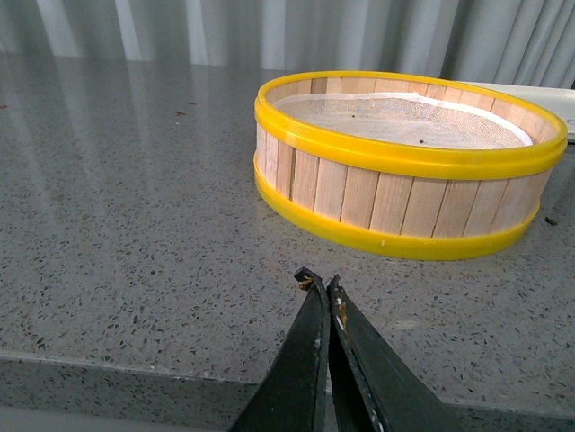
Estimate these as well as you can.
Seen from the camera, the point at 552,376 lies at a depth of 0.147 m.
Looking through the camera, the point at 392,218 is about 0.198 m away.
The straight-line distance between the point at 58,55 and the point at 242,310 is 0.841 m.
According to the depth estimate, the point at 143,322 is 0.162 m from the camera.
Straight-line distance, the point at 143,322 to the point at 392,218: 0.137 m.
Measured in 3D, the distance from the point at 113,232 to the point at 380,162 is 0.164 m.
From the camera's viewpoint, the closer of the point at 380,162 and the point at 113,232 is the point at 380,162.
